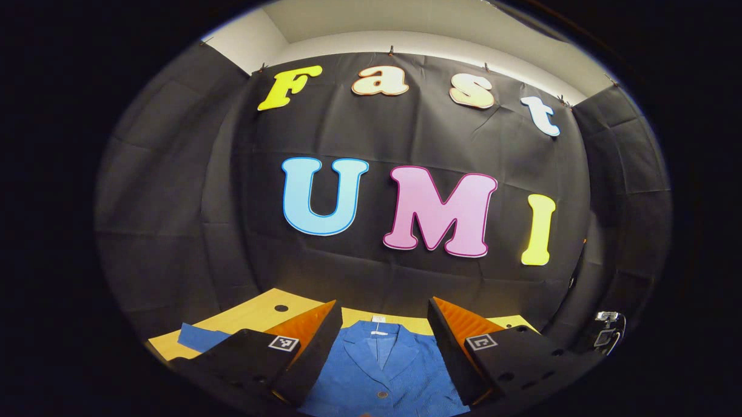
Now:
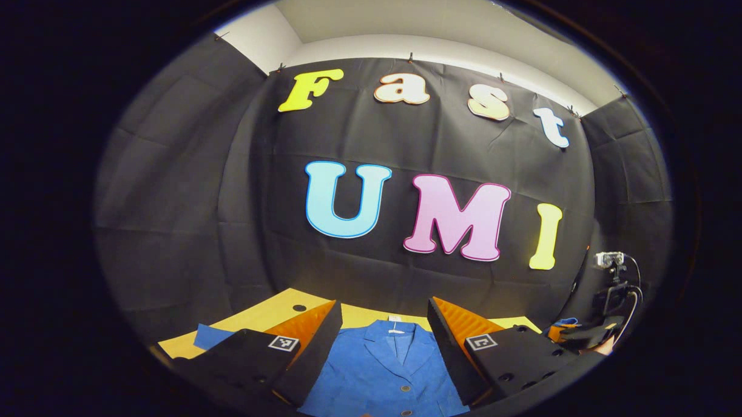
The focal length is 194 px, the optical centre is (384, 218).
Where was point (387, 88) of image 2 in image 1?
[366, 81]
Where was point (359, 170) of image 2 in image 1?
[335, 164]
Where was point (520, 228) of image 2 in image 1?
[510, 221]
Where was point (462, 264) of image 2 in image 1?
[447, 261]
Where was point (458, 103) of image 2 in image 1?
[440, 92]
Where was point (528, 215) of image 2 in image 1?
[517, 207]
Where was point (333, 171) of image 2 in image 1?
[309, 167]
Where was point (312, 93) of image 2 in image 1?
[290, 90]
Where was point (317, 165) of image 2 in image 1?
[293, 162]
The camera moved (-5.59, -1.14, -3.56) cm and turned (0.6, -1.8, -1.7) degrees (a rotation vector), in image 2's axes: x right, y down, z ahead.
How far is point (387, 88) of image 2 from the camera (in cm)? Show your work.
In image 1: (366, 81)
Lens distortion: too large to triangulate
Depth ≈ 68.9 cm
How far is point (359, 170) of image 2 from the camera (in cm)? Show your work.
In image 1: (335, 164)
Lens distortion: too large to triangulate
Depth ≈ 71.6 cm
